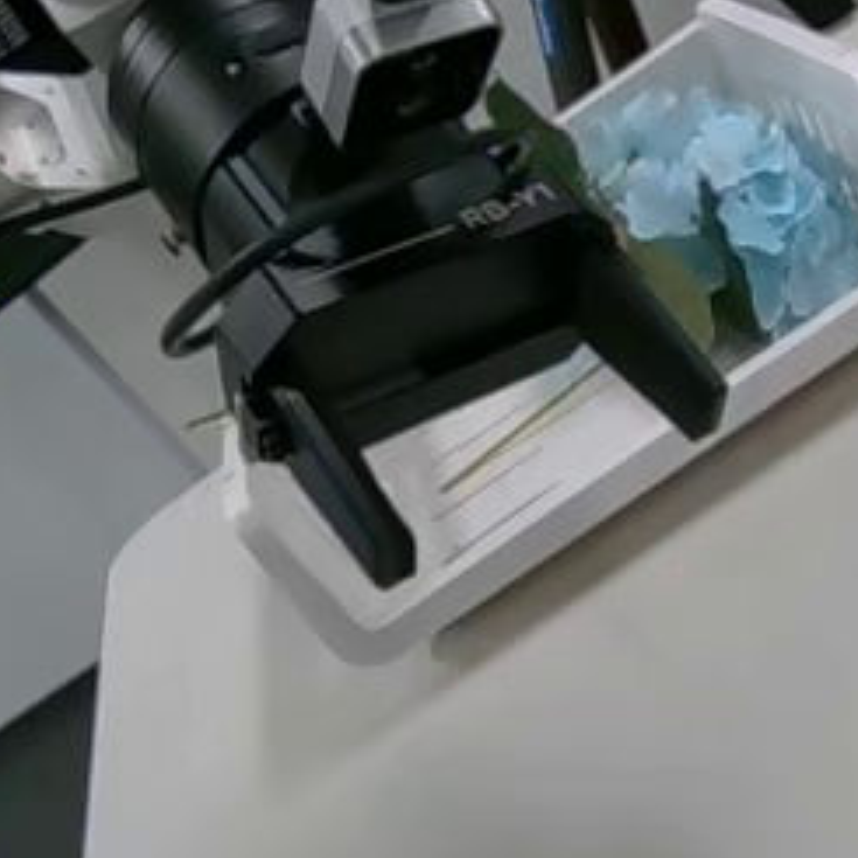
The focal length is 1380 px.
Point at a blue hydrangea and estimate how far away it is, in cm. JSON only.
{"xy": [793, 229], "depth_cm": 68.0}
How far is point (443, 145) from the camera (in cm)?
38.1
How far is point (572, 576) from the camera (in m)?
0.67
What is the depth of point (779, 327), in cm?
68.8
